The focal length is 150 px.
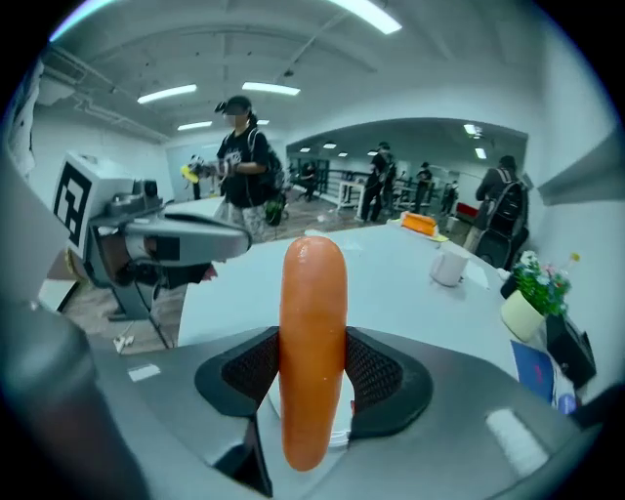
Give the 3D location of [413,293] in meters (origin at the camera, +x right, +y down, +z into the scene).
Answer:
(0.211, 0.088, 0.266)

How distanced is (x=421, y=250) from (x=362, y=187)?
2421 millimetres

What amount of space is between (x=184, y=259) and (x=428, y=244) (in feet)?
2.132

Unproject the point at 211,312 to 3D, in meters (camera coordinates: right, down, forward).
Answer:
(-0.166, 0.102, 0.209)

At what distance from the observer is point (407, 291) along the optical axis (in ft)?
0.885

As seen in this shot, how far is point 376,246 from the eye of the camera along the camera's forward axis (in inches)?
17.09

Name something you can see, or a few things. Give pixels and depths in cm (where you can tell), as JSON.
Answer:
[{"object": "plate", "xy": [337, 430]}, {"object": "sausage", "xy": [312, 322], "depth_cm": 8.4}]

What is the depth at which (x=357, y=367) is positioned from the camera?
0.074 m

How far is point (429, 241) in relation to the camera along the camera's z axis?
49.1 centimetres

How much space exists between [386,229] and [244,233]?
0.591 metres

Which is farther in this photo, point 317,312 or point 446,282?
point 446,282

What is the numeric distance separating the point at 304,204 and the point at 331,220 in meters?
1.131

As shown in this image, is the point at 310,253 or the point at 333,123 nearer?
the point at 310,253

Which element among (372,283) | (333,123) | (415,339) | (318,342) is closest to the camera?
(318,342)

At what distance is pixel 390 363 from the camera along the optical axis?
0.051 metres

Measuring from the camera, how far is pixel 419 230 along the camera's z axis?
52.9cm

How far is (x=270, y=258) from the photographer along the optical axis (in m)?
0.352

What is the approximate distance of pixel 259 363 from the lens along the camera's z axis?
68 mm
